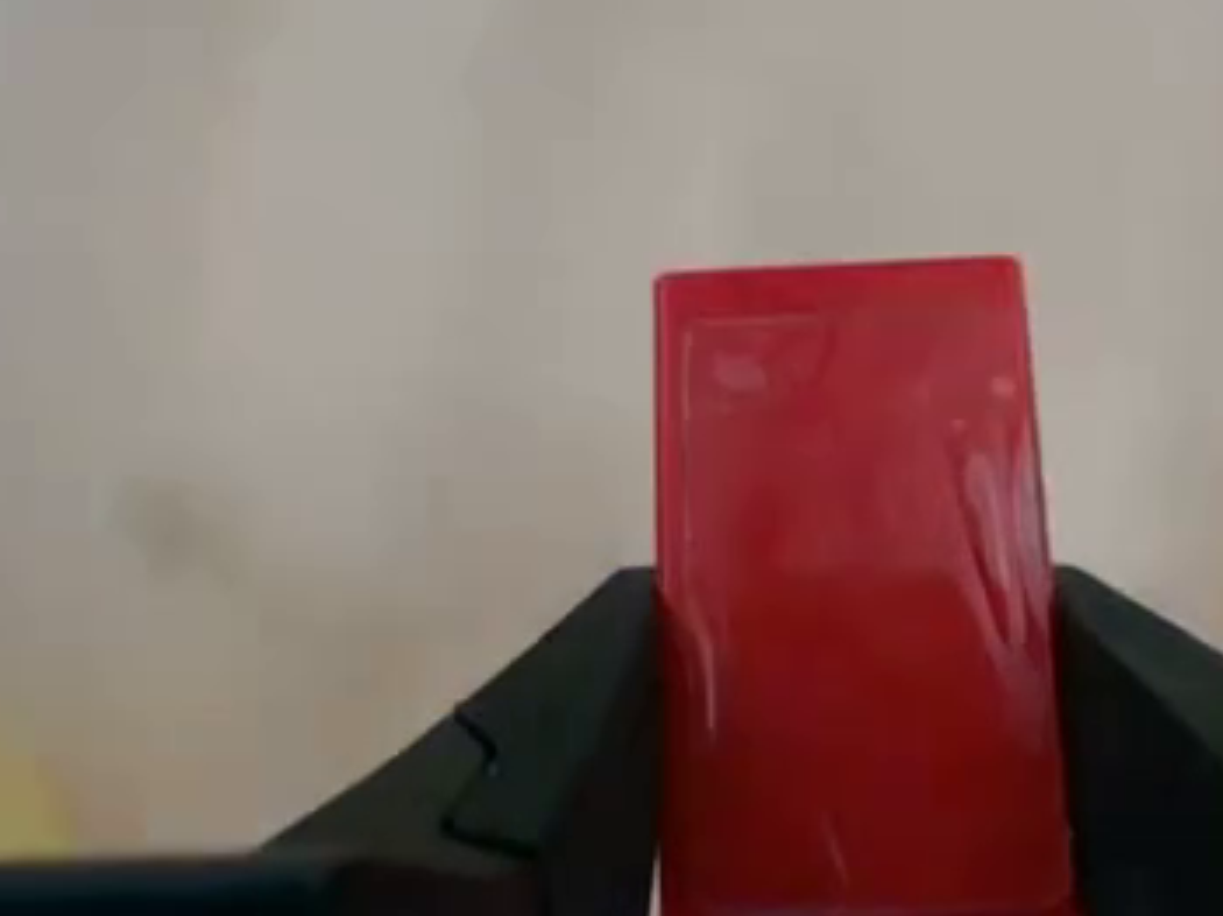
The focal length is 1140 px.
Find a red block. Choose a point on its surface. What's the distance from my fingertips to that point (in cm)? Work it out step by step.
Where the fingertips would meet: at (867, 622), depth ≈ 10.9 cm
Red block: at (868, 847), depth ≈ 8.9 cm
Forward = object depth - fingertip depth = 8.9 - 10.9 = -2.0 cm
Right of the fingertips ≈ -0.2 cm
Down from the fingertips ≈ 1.4 cm
Distance = √(forward² + right² + down²) = √((-2.0)² + (-0.2)² + 1.4²) = 2.4 cm
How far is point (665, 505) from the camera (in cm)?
9.7
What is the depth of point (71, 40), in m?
0.198
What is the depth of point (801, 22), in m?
0.224
